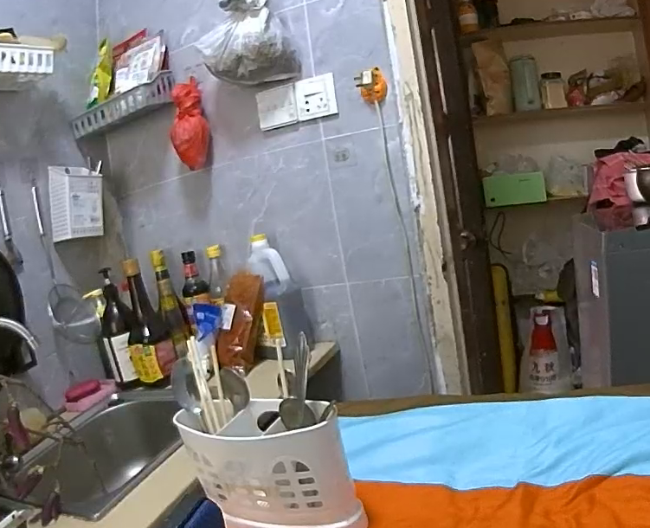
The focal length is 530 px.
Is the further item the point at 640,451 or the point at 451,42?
the point at 451,42

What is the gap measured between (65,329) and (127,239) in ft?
0.984

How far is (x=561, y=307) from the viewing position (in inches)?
75.48

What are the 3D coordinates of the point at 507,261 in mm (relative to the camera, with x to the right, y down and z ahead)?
(756, -18, 2131)

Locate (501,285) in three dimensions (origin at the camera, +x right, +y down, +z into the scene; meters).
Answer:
(0.672, 0.074, 1.957)

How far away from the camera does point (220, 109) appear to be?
1.138 metres

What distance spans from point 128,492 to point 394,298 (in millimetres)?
644

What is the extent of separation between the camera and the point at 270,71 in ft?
3.376

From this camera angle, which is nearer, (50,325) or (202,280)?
(50,325)

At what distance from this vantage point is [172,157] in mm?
1209

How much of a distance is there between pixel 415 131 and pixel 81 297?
0.816m

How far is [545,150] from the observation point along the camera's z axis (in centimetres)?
212.7

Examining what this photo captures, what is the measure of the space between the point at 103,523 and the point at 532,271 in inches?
76.14

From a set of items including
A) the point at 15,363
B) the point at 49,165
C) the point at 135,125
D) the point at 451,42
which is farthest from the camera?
the point at 451,42

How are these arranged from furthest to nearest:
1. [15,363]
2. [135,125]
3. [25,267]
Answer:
[135,125] → [25,267] → [15,363]

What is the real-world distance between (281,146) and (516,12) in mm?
1587

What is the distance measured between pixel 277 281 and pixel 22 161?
647mm

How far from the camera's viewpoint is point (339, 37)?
101.3cm

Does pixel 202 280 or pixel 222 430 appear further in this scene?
pixel 202 280

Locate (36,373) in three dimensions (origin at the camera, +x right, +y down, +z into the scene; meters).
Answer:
(-0.628, 0.201, 1.003)

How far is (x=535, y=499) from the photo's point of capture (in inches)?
17.82

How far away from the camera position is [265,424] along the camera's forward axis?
0.562 m

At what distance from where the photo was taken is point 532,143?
84.59 inches
